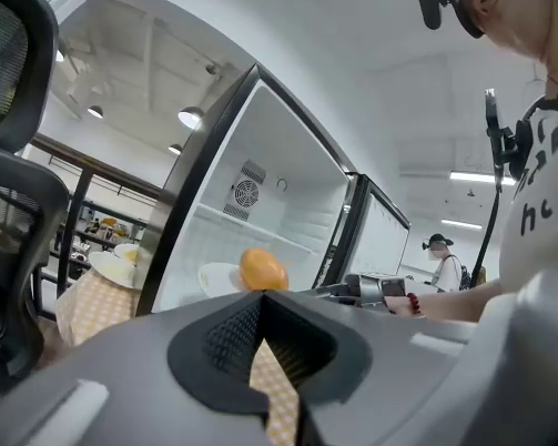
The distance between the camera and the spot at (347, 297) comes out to 209 mm.
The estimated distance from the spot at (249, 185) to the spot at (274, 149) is 136 mm.
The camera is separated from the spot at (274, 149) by 429 mm.
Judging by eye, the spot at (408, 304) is 184 mm from the camera.
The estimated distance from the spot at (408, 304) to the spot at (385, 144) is 3687 mm.
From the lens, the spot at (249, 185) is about 495 mm away.
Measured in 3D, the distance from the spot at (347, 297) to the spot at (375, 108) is 3273 mm.
